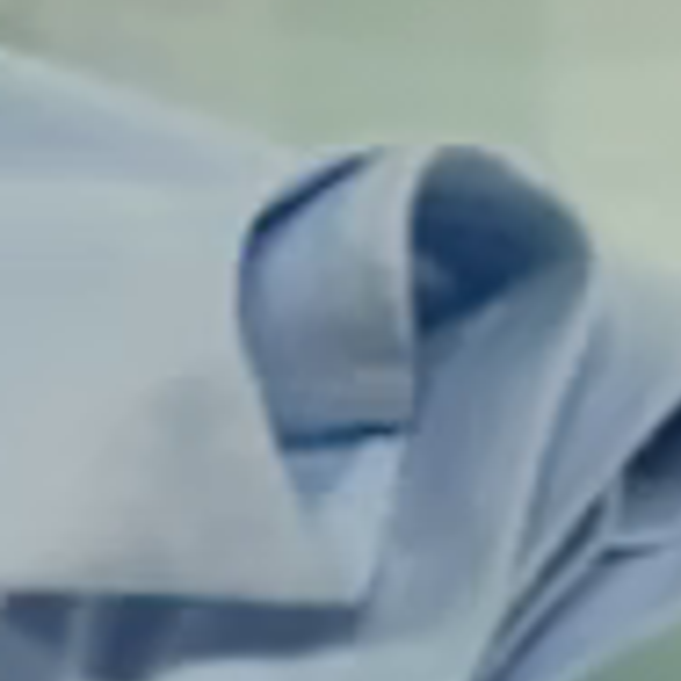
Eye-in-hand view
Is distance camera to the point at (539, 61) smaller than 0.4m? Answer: Yes.
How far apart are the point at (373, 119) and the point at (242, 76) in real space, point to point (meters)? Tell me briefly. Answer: Best guess: 0.023m.
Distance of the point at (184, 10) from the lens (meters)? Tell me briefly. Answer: Maybe 0.275m.
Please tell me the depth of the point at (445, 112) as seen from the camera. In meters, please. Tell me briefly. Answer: Looks like 0.266m.
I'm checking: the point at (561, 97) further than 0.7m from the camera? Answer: No.
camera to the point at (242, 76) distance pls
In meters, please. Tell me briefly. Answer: Close to 0.274m.
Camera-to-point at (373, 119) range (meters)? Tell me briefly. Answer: Around 0.269m.
